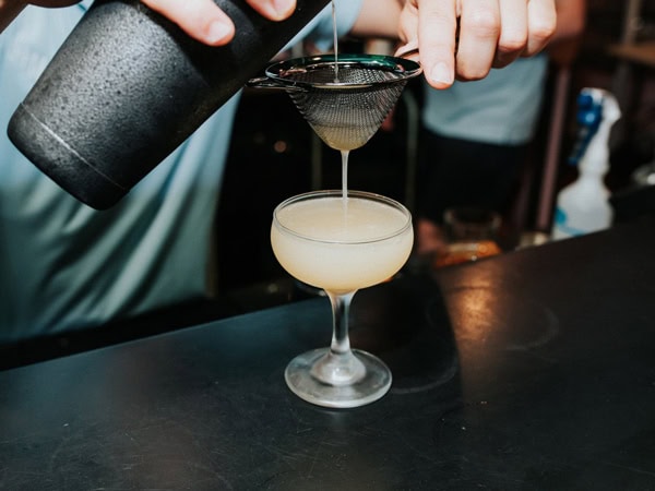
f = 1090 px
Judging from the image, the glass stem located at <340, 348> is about 5.8 cm long.
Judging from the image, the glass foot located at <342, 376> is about 6.6 cm long.
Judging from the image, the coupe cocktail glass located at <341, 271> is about 13.3 cm long.
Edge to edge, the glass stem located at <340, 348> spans 1.4 cm.
